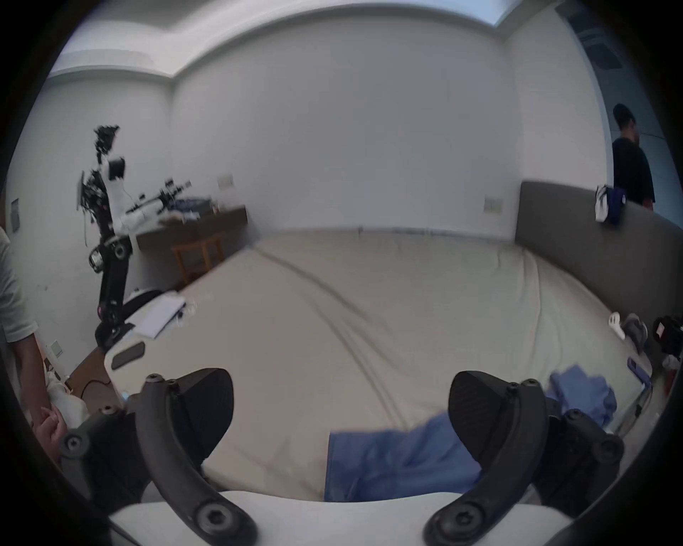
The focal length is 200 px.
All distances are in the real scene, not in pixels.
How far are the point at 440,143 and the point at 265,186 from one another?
1.363 meters

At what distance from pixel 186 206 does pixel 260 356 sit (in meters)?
1.436

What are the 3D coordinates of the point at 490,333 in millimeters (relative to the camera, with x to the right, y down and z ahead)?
(401, 162, 437)

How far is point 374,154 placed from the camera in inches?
48.72

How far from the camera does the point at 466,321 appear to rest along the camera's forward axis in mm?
499

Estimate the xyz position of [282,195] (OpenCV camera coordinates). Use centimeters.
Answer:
(-46.7, -61.4, 146.7)

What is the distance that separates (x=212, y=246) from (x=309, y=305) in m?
1.343

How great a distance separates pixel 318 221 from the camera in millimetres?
1519

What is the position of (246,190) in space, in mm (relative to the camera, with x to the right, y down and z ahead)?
(-795, -700, 1482)

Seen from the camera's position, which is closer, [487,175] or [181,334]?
[181,334]

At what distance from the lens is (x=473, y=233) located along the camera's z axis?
4.416 feet

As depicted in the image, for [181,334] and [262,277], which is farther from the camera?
[262,277]

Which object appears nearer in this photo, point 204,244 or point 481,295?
point 481,295

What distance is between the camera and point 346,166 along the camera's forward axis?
1.306m

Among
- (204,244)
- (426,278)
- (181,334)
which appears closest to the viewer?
(181,334)

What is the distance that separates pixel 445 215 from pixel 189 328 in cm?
160.9

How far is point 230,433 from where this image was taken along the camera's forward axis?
249 millimetres

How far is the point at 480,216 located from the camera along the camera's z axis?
127.7 cm

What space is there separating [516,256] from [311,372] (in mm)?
1282

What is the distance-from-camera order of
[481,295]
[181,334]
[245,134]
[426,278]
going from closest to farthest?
1. [181,334]
2. [481,295]
3. [426,278]
4. [245,134]

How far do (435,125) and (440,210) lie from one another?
634mm

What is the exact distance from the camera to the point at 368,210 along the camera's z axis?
4.673ft

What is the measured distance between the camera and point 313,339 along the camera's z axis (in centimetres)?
48.3
